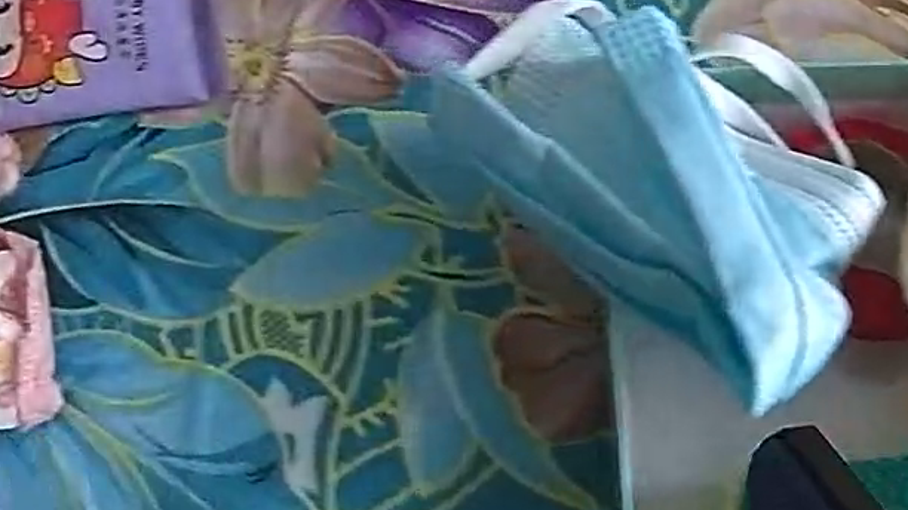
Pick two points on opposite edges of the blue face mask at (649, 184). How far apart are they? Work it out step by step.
Real size ≈ 4.5 cm
Edge pixels: (584, 280), (718, 85)
Size in the image = √((718 - 584)² + (280 - 85)²) = 237 px
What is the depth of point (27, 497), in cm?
20.0
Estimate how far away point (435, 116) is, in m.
0.185
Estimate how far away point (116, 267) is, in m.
0.235
